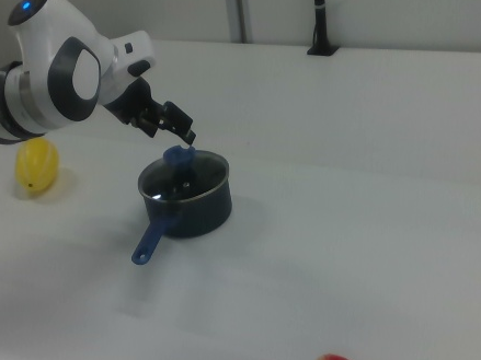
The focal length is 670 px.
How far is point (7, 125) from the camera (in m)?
0.90
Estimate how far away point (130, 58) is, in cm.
96.1
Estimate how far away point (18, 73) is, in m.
0.88
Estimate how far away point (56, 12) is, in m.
0.88
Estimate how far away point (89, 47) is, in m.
0.92
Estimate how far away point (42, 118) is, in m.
0.87
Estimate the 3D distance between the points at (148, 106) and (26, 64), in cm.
22.3
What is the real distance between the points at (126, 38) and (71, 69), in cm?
15.6
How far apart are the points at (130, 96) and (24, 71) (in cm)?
18.4
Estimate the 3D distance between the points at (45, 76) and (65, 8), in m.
0.11
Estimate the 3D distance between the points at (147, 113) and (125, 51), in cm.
11.4
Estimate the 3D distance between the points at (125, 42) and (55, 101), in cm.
18.4
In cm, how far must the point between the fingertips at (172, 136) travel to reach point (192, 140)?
5.7
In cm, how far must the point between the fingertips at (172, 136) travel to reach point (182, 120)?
7.9
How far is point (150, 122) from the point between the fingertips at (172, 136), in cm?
8.7
